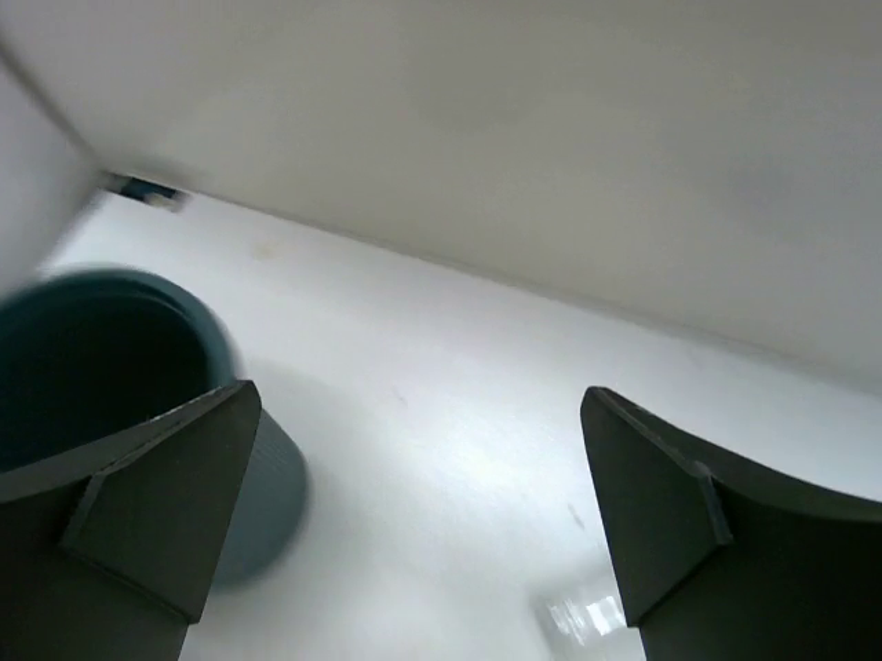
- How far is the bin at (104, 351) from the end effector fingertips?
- around 39.4cm
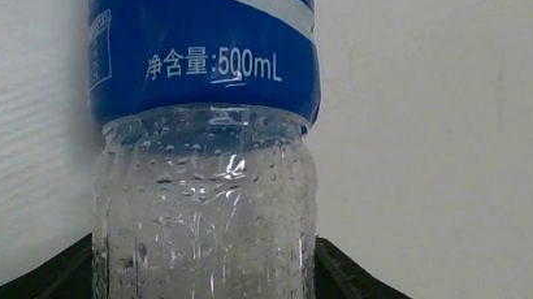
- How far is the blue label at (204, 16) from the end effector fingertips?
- around 6.7cm
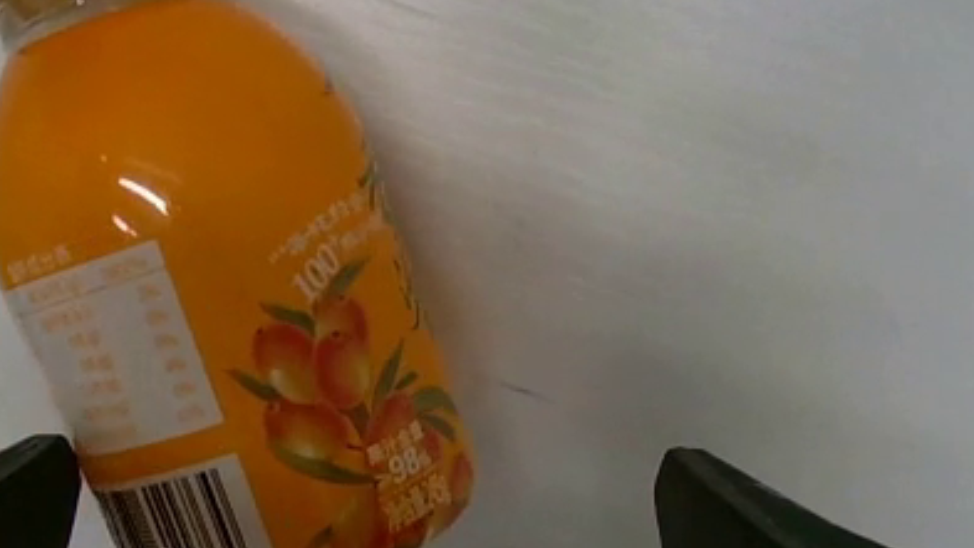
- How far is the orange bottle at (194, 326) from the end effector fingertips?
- around 3.5cm
